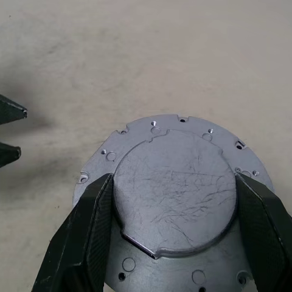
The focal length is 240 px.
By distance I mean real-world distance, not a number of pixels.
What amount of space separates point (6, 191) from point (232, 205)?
0.394ft

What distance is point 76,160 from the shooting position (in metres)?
0.151

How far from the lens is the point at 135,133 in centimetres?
11.7

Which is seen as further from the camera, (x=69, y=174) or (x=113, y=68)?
(x=113, y=68)

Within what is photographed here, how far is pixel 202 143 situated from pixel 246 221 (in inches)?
1.51

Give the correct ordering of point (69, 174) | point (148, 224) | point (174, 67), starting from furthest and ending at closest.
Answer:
point (174, 67) > point (69, 174) > point (148, 224)

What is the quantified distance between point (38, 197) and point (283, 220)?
0.392 ft

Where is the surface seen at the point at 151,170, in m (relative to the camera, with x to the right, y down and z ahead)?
(0.002, 0.010, 0.102)

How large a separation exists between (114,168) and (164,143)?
2.5 centimetres

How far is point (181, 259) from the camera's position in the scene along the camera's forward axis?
0.085 meters

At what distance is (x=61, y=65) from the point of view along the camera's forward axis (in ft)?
0.667

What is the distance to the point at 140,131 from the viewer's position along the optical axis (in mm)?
118

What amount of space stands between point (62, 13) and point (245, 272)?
0.864ft

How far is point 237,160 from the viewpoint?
0.362ft

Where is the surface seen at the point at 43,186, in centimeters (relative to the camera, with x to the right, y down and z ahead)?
(-5.9, 2.4, 13.9)

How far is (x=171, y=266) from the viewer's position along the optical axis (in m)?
0.085

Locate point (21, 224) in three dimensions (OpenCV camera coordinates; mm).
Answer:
(-66, 41, 127)

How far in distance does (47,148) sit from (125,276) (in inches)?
3.99

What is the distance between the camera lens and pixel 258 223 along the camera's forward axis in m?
0.078

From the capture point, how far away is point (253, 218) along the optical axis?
3.22 inches

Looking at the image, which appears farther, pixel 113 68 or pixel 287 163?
pixel 113 68

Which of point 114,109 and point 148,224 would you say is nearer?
point 148,224

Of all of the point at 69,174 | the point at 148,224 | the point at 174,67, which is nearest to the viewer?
the point at 148,224
